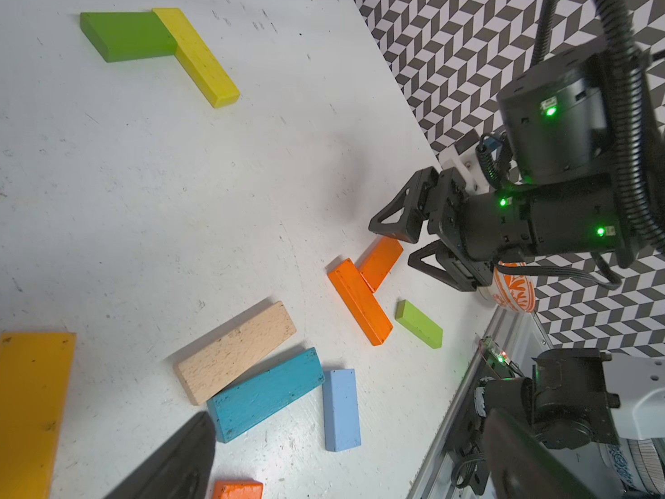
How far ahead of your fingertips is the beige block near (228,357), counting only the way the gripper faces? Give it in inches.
4 in
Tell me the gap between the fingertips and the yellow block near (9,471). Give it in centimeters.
17 cm
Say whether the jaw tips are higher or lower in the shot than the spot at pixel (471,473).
higher
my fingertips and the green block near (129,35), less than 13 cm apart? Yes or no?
no
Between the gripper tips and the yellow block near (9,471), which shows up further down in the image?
the yellow block near (9,471)
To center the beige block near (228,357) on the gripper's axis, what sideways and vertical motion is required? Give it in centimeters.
8 cm to the left and 8 cm down
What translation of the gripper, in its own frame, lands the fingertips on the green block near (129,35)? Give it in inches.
7 in to the left, 5 in up and 9 in forward
